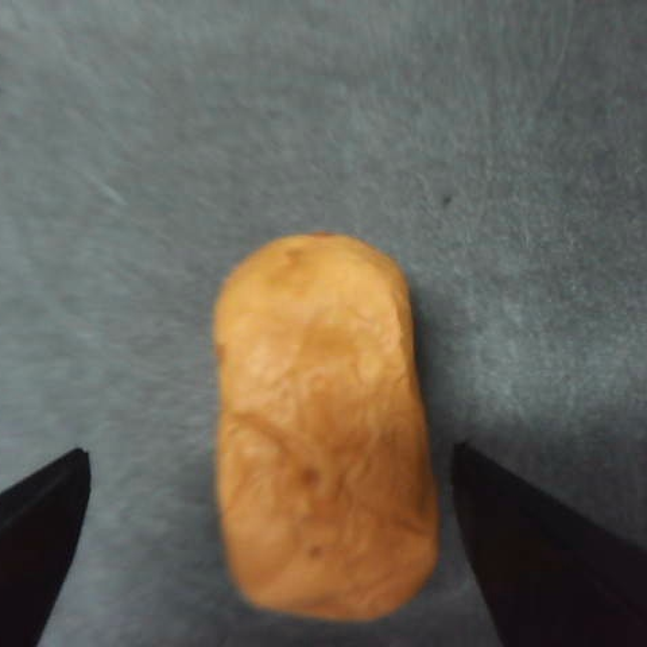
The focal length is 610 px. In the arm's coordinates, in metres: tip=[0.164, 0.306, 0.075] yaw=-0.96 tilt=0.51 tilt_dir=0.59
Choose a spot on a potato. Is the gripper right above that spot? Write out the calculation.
Potato: at (321, 425)
Going straight down, the gripper lands at: (275, 466)
Offset right in the image ≈ 0.009 m
Offset up in the image ≈ 0.008 m
Image right, in the arm's axes = (cos(yaw), sin(yaw)) = (cos(-0.96), sin(-0.96)) = (0.574, -0.819)
Image up, in the arm's axes = (-sin(yaw), cos(yaw)) = (0.819, 0.574)
Move = offset right × image right + offset up × image up = 0.009 × (0.574, -0.819) + 0.008 × (0.819, 0.574) = (0.012, -0.003) m
New position = tip + move = (0.164, 0.306) + (0.012, -0.003) = (0.176, 0.303) m
Length of the move = √(0.012² + (-0.003)²) = 0.012 m
Lined up (within 0.02 m)? 0.012 < 0.02, so yes
